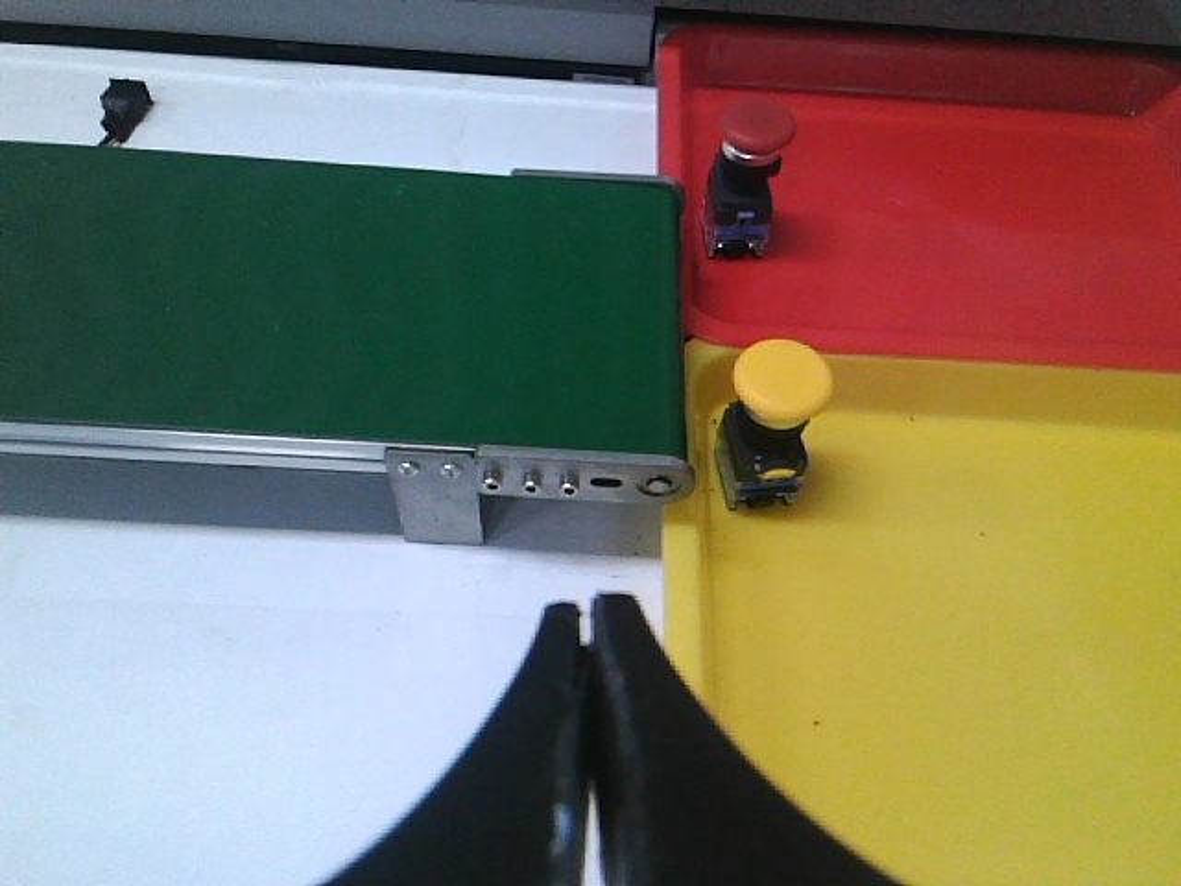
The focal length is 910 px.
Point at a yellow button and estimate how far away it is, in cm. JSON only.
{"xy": [781, 377], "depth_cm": 34.2}
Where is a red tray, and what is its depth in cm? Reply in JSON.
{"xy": [978, 192], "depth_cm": 52.1}
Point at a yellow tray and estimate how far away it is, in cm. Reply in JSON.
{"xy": [936, 645], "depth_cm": 36.1}
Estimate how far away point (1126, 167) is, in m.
0.539
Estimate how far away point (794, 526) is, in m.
0.391
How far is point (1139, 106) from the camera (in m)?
0.557
